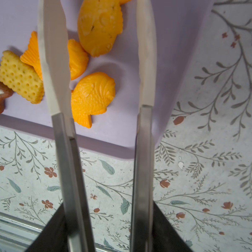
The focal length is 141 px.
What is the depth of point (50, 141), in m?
0.18
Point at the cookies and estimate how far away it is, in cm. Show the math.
Pixel: (94, 95)
Edges: (75, 87), (106, 109)
Size in the image = √((106 − 75)² + (109 − 87)²) = 38 px
Real size ≈ 3.5 cm
Distance from the camera = focal length × real size / size in the image = 141 × 3.5 / 38 = 13.0 cm
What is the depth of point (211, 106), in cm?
13.7
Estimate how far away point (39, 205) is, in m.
0.23
